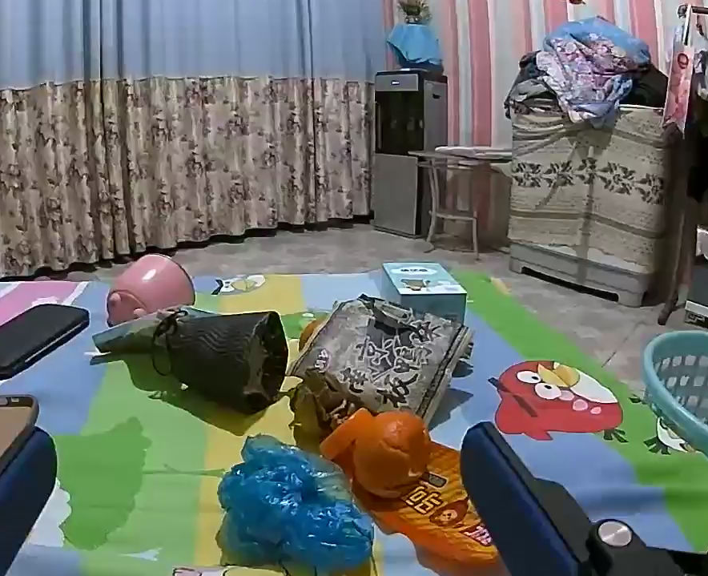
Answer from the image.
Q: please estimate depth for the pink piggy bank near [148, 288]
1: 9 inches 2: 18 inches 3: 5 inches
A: 2
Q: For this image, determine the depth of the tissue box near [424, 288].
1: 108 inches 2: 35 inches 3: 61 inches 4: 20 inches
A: 4
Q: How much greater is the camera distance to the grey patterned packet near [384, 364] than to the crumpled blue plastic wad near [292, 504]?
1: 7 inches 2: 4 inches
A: 1
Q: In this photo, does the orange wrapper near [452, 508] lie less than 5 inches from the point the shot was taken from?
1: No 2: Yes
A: 1
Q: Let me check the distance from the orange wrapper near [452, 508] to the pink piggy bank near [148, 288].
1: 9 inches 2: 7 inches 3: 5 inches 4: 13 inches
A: 4
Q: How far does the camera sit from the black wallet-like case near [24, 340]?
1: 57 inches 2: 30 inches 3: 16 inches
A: 3
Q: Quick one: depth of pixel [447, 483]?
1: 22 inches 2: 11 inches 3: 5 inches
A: 2
